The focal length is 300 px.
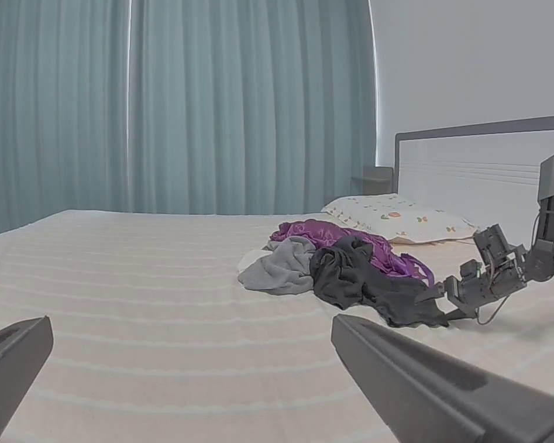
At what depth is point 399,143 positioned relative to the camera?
173.9 cm

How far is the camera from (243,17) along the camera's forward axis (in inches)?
67.83

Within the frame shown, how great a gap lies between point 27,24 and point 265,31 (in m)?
1.795

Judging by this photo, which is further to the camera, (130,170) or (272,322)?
(130,170)

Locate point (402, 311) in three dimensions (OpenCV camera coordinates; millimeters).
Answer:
(267, 189, 641)

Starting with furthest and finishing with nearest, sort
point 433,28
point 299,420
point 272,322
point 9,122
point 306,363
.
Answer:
point 9,122, point 433,28, point 272,322, point 306,363, point 299,420

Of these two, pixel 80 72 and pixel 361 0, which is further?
pixel 361 0

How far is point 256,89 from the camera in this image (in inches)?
72.26

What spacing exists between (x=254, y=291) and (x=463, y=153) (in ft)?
3.572

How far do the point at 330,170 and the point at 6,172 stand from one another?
93.61 inches

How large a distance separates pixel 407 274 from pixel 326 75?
5.060 ft

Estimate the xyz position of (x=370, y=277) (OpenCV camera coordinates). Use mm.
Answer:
(225, 135, 743)

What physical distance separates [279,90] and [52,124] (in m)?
1.604

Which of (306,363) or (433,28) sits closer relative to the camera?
(306,363)

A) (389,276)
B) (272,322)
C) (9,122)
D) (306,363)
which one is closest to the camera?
(306,363)

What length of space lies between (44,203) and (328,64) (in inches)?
87.87

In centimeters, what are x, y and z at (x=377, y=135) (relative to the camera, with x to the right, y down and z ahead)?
(70.3, -56.5, 205.3)

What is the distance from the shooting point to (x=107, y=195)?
1.807 meters

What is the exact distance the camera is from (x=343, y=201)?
163.5 centimetres

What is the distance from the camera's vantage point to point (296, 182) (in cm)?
200.8

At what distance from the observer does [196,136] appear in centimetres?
183.2

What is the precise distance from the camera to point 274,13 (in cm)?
175.2

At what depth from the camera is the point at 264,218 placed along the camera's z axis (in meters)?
1.621
